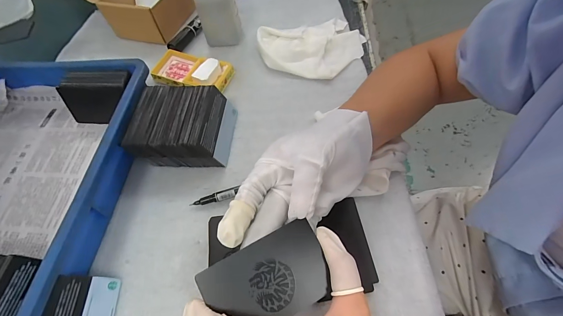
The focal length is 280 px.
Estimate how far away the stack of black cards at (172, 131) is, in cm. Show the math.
Opposite edges: (127, 127), (234, 127)
Physical size ≈ 12.7 cm
Size in the image = 234 - 127 = 107 px
Distance = focal length · physical size / size in the image = 280 · 12.7 / 107 = 33.2 cm
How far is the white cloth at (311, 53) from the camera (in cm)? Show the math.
Opposite edges: (259, 50), (366, 40)
Physical size ≈ 15.8 cm
Size in the image = √((366 - 259)² + (50 - 40)²) = 107 px
Distance = focal length · physical size / size in the image = 280 · 15.8 / 107 = 41.3 cm
